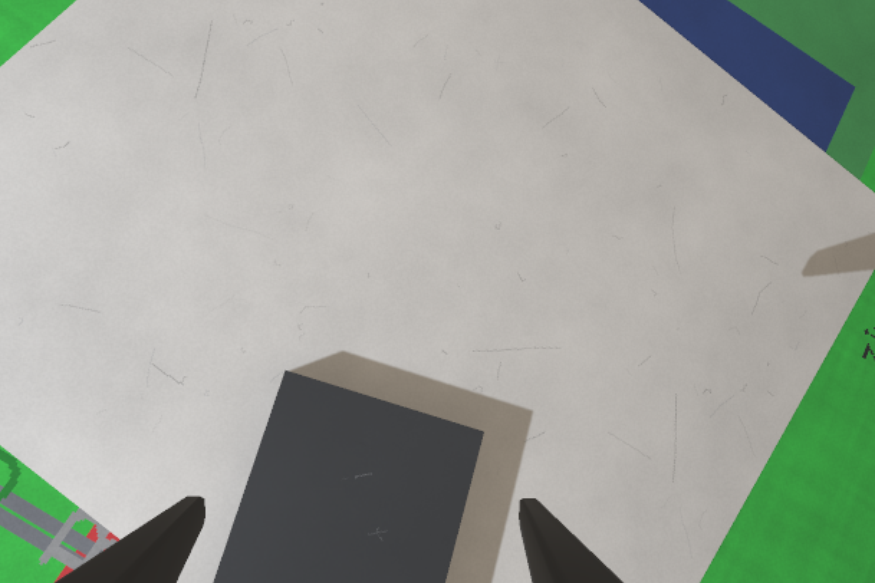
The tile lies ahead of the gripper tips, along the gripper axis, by 6 cm.
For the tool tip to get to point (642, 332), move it 9 cm to the right, 1 cm up and 11 cm forward.
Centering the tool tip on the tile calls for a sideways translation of 1 cm to the left.
